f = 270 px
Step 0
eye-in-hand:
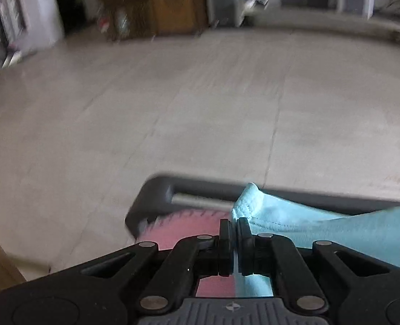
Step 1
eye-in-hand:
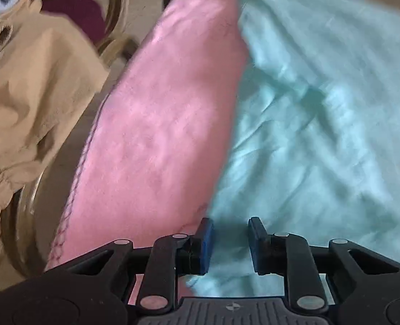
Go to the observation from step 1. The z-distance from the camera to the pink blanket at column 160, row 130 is 0.21 metres.
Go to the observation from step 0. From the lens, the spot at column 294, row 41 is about 1.45 metres away.
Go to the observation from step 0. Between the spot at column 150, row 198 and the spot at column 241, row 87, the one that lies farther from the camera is the spot at column 241, row 87.
